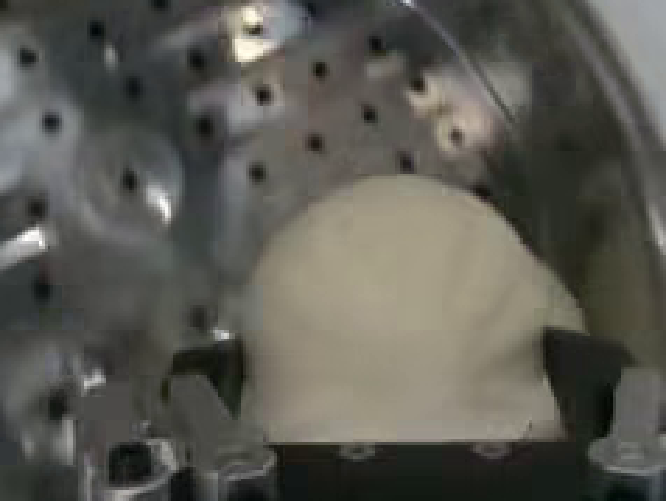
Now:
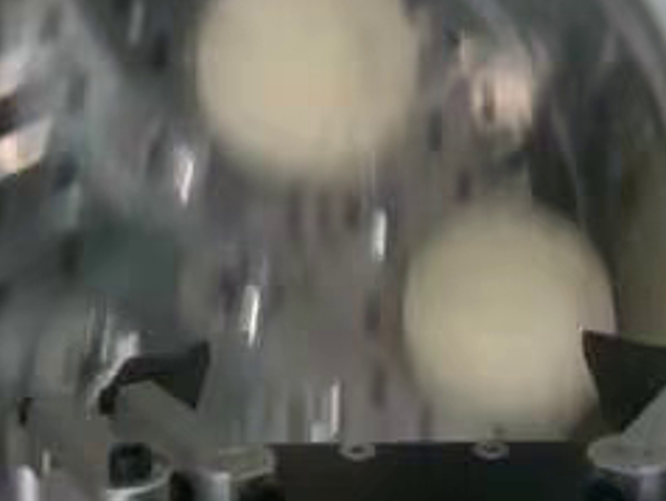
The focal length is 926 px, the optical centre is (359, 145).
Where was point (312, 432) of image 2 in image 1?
hidden
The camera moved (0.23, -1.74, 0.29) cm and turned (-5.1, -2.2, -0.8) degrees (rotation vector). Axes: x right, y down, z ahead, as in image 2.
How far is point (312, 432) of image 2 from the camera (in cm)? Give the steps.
Match in image 1: hidden, so can't triangulate
Estimated depth: about 31.8 cm
